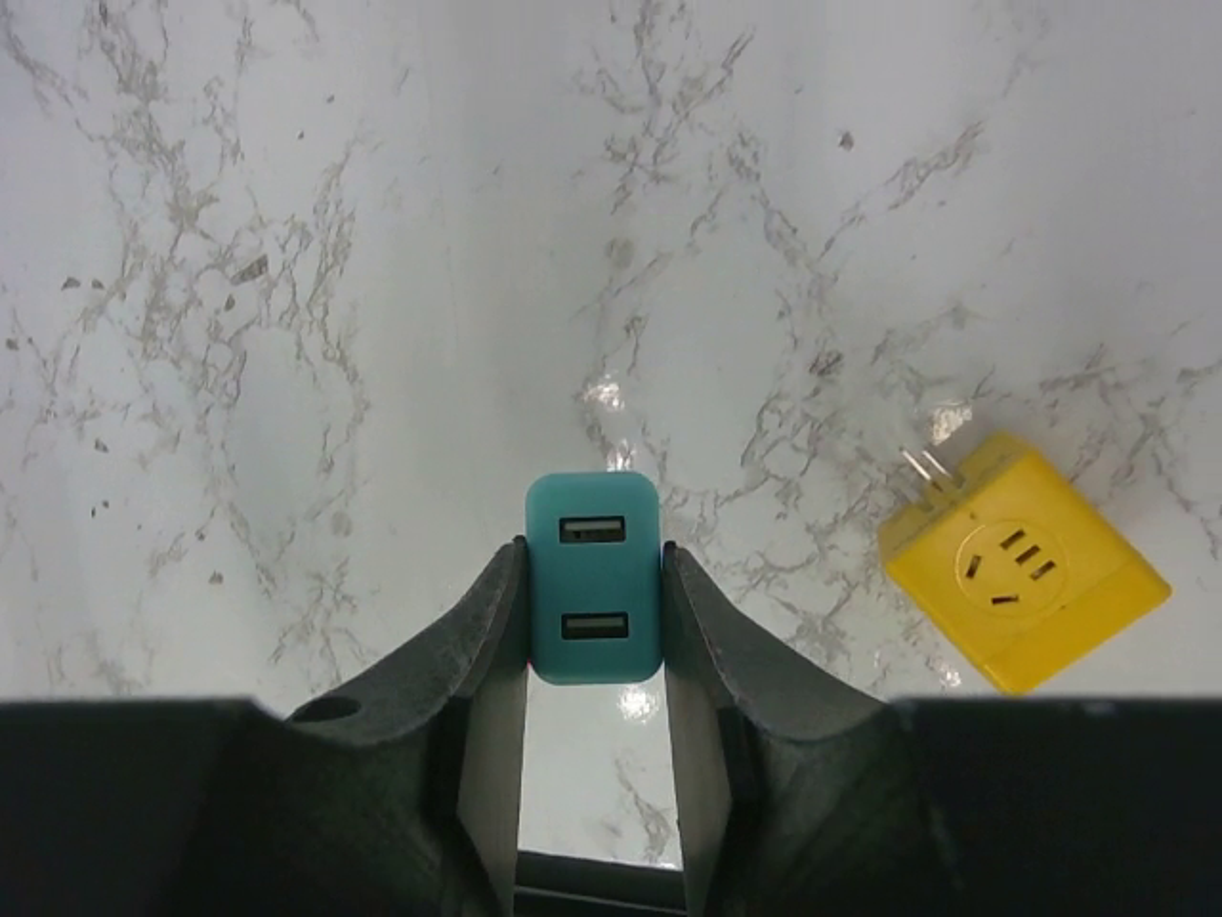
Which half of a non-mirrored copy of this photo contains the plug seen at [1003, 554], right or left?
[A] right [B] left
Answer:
[A] right
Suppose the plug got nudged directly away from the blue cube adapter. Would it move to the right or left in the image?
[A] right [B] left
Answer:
[A] right
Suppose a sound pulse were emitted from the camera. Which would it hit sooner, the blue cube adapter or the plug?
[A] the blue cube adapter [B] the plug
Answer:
[A] the blue cube adapter
